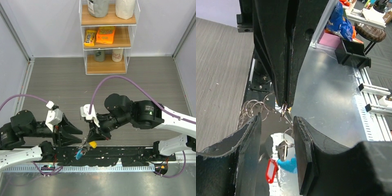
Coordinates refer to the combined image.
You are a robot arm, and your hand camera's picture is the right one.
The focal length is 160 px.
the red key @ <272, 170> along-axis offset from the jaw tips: 0.05 meters
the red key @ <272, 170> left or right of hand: left
